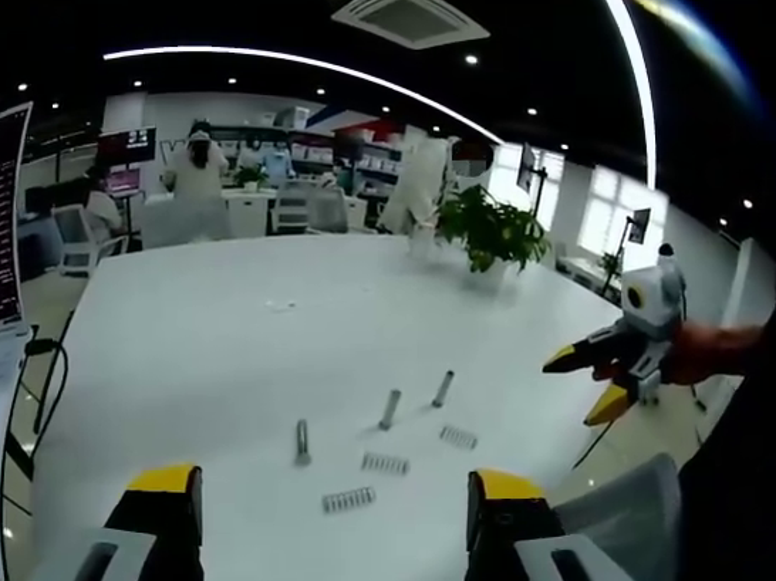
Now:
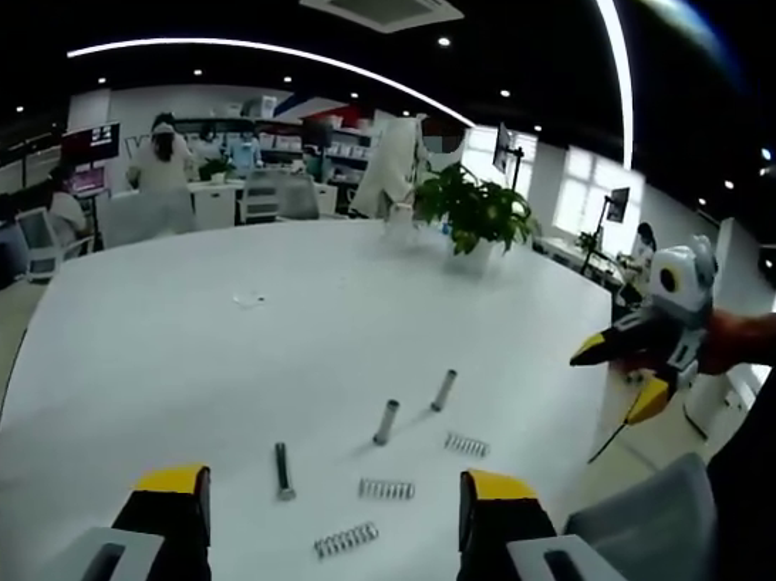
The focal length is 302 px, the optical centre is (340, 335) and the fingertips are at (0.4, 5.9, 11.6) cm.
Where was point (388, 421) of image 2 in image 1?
[392, 407]
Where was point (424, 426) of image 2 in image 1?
[424, 419]
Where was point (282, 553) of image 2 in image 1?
[294, 509]
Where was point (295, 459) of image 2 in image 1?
[312, 433]
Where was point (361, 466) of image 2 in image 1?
[367, 444]
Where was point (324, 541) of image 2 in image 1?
[331, 497]
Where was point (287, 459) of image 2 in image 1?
[307, 432]
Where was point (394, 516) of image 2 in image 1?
[391, 485]
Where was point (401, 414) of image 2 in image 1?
[403, 403]
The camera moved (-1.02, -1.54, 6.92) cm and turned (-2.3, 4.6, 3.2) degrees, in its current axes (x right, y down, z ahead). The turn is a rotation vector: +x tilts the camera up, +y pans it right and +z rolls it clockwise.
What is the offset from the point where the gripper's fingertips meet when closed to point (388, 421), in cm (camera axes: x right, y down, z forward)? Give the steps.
Match in image 1: (392, 407)
Lens distortion: small
Without the rotation = (392, 407) rotated by (2.3, -4.6, -3.2) degrees = (371, 391)
Disparity in y = 391 - 421 = -30 px
Pixels from centre = 391 - 335 = 56 px
Depth = (focal length · move down - pixels from centre · move ahead) / disparity = (302 · (-1.54) - 56 · 6.92) / (-30) = (-465.08 - 387.52) / (-30) = -852.6 / (-30) = 28.4 cm
Right of the camera ≈ 4.7 cm
Down from the camera ≈ 8.4 cm
From the fingertips = (right, down, depth) - fingertips = (4.7, 8.4, 28.4) - (0.4, 5.9, 11.6) = (4.3, 2.5, 16.8) cm
Between the fingers? no
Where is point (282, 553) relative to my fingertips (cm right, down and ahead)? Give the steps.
Match in image 1: (294, 509)
Lens distortion: too large to triangulate
Estimated depth ≈ 19.3 cm
Right of the camera ≈ -4.7 cm
Down from the camera ≈ 17.5 cm
From the fingertips = (right, down, depth) - fingertips = (-4.7, 17.5, 19.3) - (0.4, 5.9, 11.6) = (-5.1, 11.6, 7.7) cm
Between the fingers? no
